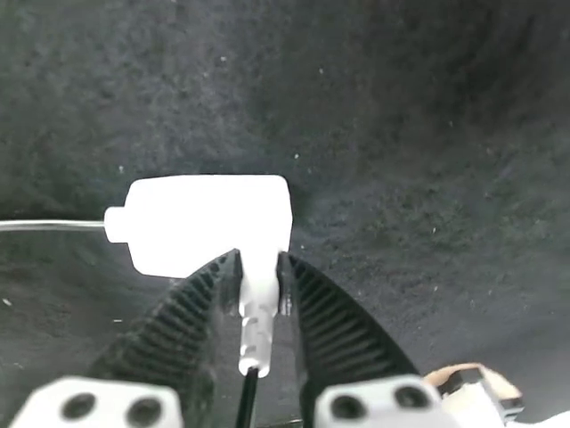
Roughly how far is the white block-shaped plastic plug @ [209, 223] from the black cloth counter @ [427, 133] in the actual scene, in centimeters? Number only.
7
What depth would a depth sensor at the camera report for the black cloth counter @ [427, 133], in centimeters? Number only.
12
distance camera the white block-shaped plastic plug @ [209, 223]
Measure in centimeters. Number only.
12
